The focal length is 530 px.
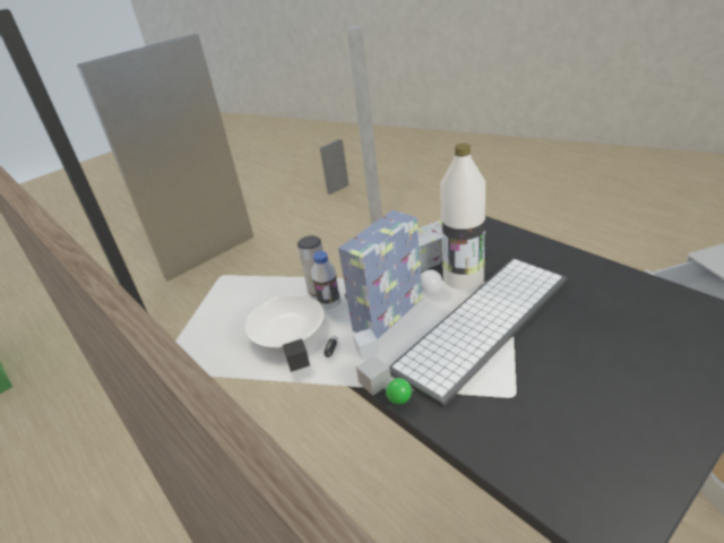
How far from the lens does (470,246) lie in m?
1.080

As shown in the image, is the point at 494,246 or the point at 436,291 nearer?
the point at 436,291

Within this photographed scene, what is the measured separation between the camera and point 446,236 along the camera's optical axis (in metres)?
1.093

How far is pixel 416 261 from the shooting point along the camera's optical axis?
3.509 ft

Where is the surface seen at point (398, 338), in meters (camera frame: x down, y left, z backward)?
(0.133, -0.073, -1.043)

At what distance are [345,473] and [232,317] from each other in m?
0.950

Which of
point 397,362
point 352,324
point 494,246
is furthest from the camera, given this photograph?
point 494,246

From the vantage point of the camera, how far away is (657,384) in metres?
0.881

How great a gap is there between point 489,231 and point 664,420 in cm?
62.1

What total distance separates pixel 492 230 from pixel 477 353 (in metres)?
0.460

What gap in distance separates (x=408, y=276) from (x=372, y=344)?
16.3cm

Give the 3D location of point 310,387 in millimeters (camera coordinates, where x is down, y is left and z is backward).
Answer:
(485, 215, -2205)

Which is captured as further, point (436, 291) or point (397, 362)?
point (436, 291)

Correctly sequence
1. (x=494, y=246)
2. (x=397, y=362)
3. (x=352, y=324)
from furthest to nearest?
(x=494, y=246) > (x=352, y=324) > (x=397, y=362)

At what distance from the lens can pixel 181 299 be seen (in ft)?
9.293

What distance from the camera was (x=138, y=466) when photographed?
1.980 metres

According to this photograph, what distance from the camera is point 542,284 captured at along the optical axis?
110.6 centimetres

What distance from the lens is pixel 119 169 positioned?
2.625 m

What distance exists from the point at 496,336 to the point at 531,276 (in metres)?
0.207

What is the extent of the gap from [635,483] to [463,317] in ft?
1.349

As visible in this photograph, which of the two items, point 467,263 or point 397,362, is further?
point 467,263

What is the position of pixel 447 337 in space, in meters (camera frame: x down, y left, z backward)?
(0.126, -0.163, -1.005)

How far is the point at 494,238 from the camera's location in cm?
129.7
